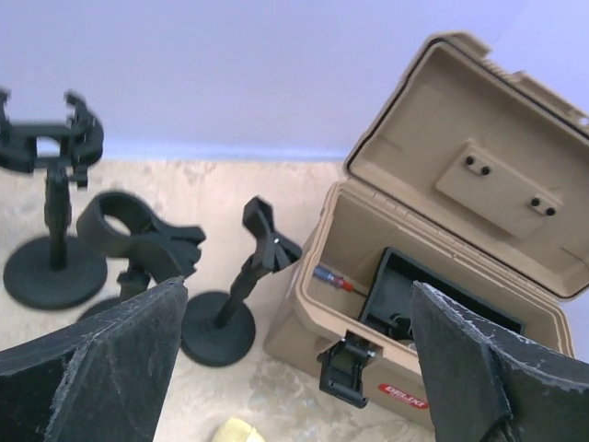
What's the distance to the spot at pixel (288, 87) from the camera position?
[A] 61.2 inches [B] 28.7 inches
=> B
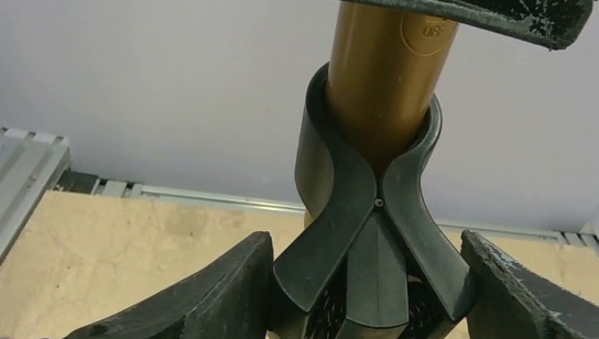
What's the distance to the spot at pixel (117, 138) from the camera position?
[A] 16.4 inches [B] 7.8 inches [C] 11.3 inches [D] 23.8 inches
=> D
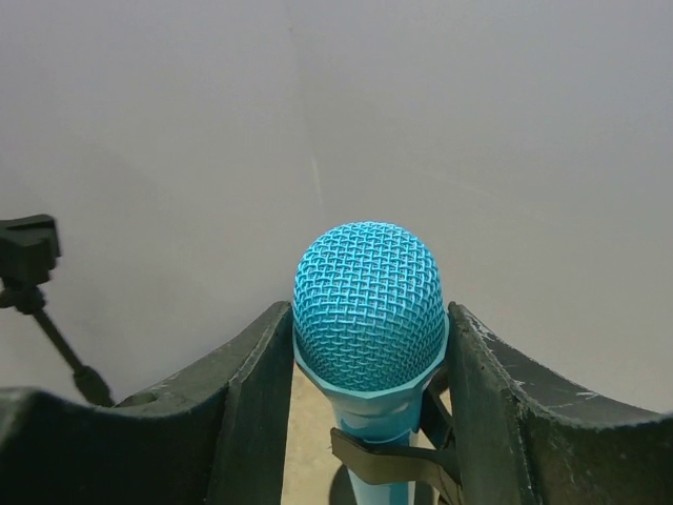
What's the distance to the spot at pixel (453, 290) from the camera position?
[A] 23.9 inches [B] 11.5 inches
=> A
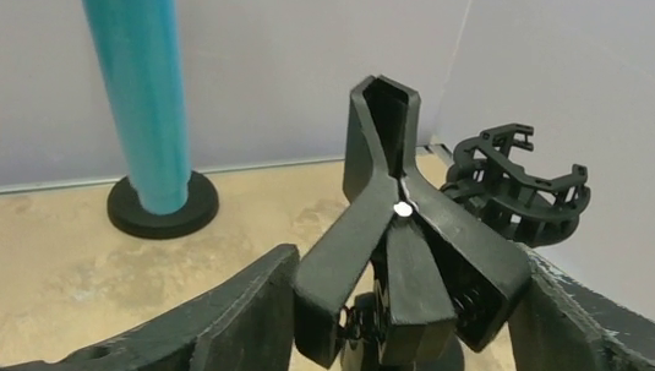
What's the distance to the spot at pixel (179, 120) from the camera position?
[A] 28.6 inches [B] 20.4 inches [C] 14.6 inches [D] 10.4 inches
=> D
